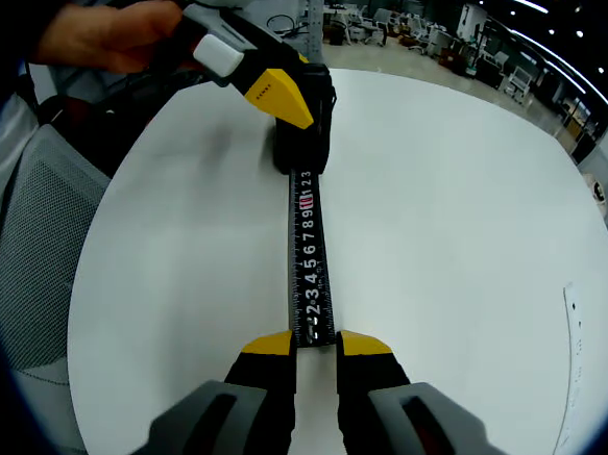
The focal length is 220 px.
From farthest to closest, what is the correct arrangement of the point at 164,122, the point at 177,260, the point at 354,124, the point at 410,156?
the point at 164,122
the point at 354,124
the point at 410,156
the point at 177,260

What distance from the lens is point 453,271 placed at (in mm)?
144

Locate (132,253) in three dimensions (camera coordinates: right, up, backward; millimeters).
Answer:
(-160, -24, -160)

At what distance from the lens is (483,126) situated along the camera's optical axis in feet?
0.86

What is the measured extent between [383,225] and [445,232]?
0.06 metres

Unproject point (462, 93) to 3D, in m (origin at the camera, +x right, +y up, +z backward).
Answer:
(0.354, 0.312, -0.337)

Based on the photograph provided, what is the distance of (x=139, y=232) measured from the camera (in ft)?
0.56

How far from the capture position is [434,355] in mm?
114

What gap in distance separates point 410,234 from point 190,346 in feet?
0.61

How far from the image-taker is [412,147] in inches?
8.56

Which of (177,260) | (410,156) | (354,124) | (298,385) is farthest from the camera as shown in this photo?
(354,124)

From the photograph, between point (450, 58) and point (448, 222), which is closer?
point (448, 222)

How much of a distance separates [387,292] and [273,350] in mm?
90

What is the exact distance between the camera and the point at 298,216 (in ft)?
0.53

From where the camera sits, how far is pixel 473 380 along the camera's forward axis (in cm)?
9.7

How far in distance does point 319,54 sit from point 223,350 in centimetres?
91.7

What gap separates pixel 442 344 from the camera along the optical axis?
0.384 ft

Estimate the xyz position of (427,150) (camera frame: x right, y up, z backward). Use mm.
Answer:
(140, 90, -216)

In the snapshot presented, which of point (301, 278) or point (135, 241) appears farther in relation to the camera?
point (135, 241)

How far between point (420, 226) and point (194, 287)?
185 mm

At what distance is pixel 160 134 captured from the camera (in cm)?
25.5

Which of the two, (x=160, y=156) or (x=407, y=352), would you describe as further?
(x=160, y=156)

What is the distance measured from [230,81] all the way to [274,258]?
0.419 feet
